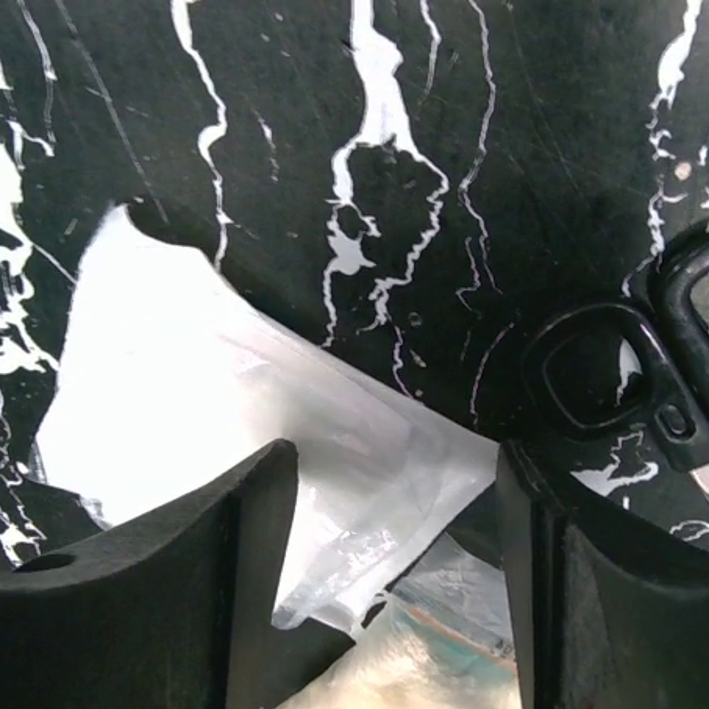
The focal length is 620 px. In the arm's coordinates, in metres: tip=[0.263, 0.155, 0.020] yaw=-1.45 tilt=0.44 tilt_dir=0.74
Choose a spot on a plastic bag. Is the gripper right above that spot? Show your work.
Plastic bag: at (180, 381)
Where the gripper would land: (396, 447)
Gap right in the image ≈ -0.055 m
Gap up in the image ≈ 0.013 m
Image right, in the arm's axes = (cos(yaw), sin(yaw)) = (cos(-1.45), sin(-1.45)) = (0.121, -0.993)
Image up, in the arm's axes = (-sin(yaw), cos(yaw)) = (0.993, 0.121)
Move = gap right · image right + gap up · image up = -0.055 · (0.121, -0.993) + 0.013 · (0.993, 0.121) = (0.006, 0.056) m
New position = tip + move = (0.263, 0.155) + (0.006, 0.056) = (0.269, 0.211) m
Length of the move = √(0.006² + 0.056²) = 0.056 m
Lined up (within 0.02 m)? 0.056 ≥ 0.02, so no
